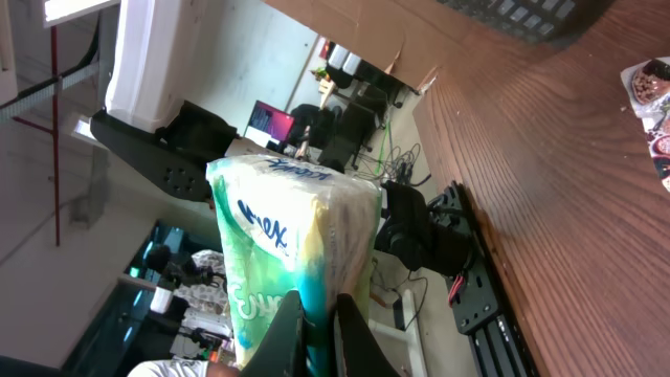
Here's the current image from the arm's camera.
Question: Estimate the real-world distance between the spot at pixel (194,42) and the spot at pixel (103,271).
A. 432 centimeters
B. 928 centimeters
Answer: A. 432 centimeters

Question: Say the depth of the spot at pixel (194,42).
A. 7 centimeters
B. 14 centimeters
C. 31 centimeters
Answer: C. 31 centimeters

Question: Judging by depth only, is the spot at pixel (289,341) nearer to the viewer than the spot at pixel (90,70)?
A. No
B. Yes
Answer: B. Yes

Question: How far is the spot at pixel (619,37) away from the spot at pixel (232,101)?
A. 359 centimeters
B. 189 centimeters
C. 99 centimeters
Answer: A. 359 centimeters

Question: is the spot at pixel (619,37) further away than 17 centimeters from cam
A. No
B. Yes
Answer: B. Yes

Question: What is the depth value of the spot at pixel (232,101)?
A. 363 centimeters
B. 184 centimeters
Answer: A. 363 centimeters

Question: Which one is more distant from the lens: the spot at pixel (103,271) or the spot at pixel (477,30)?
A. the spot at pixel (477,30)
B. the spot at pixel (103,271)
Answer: B. the spot at pixel (103,271)

